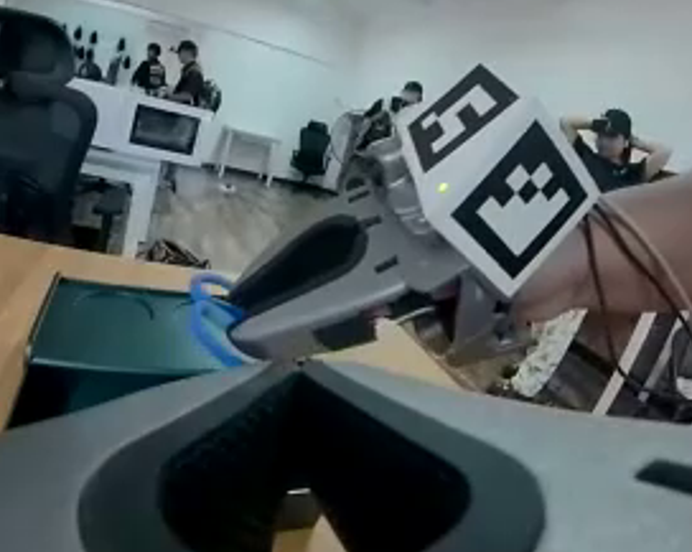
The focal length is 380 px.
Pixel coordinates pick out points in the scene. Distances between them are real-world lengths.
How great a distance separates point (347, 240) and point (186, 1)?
5.67m

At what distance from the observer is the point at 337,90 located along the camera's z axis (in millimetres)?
5442

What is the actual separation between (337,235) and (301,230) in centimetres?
2.2

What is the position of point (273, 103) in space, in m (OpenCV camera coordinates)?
(-1.036, -2.522, 5.157)

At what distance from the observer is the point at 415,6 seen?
14.221 feet

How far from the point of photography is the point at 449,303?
0.19 meters

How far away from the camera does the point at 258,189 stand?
5122mm

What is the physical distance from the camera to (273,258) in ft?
0.75

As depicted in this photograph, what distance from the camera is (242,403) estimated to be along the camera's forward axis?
0.09m

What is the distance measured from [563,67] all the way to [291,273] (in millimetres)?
3504

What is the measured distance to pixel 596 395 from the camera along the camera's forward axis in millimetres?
2262

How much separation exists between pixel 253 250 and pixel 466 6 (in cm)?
353.1

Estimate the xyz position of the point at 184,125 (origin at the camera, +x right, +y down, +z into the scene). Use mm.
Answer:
(-637, -579, 1344)

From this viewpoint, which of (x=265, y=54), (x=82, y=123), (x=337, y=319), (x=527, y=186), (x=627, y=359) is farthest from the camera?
(x=265, y=54)

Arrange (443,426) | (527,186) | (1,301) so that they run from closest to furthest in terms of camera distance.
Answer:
(443,426) < (527,186) < (1,301)

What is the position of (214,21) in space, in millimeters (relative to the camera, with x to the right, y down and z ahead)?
(-1761, -3463, 4292)

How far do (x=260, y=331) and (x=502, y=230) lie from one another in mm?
121

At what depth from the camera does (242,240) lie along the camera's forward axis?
314.9 cm

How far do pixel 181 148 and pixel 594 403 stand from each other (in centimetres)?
260.4

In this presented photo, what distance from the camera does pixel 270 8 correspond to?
449.0 centimetres

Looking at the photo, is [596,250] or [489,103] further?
[596,250]

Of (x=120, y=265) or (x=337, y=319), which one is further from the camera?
(x=120, y=265)
